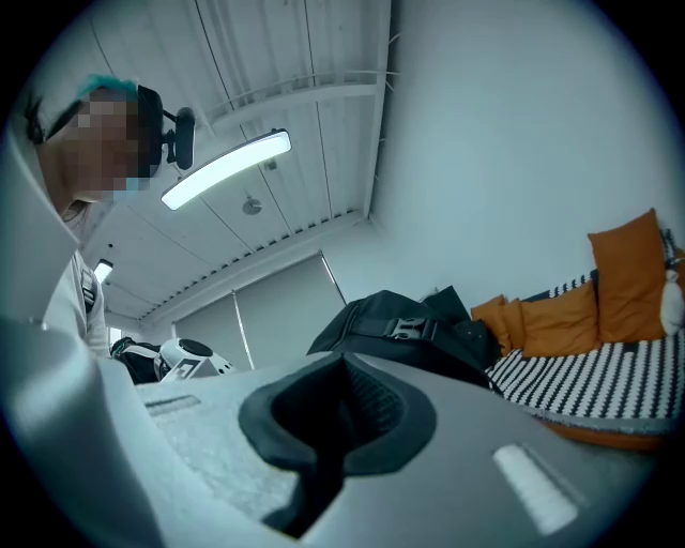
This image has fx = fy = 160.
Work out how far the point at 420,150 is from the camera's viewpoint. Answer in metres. 1.376
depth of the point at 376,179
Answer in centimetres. 240.6
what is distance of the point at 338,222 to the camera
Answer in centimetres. 302.5
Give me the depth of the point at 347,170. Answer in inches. 86.1
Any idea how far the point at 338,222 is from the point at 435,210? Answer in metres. 1.824
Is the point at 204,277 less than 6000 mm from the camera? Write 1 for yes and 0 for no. 1
